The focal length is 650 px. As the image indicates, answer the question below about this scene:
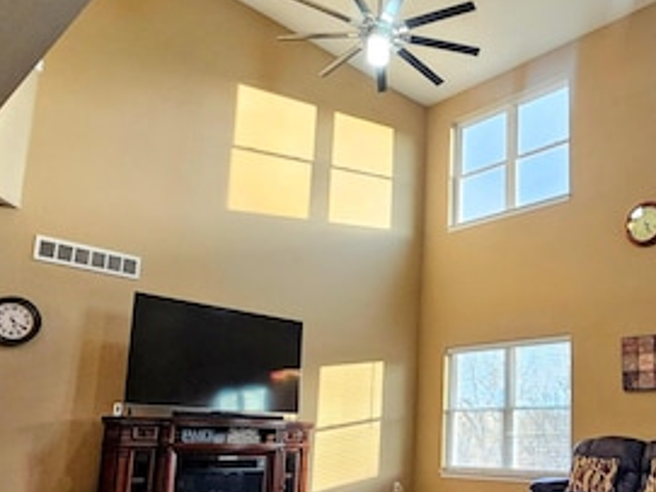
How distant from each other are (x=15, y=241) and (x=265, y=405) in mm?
2421

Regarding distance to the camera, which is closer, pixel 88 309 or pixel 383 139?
pixel 88 309

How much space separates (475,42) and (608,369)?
3.95m

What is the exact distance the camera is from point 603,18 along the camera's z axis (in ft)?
22.1

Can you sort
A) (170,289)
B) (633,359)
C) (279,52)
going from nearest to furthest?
(633,359), (170,289), (279,52)

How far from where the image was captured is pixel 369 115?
8372 millimetres

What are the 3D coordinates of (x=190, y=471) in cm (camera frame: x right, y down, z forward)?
(-114, 197, 581)

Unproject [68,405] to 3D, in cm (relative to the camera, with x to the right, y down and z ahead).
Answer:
(-205, 137, 585)

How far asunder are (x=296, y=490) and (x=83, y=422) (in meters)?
1.94

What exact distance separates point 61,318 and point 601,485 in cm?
473

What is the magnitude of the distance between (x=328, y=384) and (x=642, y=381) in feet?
11.1

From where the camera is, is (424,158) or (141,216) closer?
(141,216)

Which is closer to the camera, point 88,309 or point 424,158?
point 88,309

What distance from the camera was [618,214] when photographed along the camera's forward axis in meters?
6.11

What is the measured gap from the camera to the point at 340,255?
7.69 meters

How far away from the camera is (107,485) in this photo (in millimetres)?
5467

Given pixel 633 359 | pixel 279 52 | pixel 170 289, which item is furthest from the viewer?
pixel 279 52

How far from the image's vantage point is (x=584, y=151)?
263 inches

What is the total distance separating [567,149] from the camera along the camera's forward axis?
6946 mm

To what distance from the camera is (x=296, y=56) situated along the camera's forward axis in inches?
310

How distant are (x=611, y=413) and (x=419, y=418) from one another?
260cm

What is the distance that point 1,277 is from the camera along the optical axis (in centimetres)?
586

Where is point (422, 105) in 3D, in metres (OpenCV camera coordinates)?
(1.32, -1.80, 8.87)
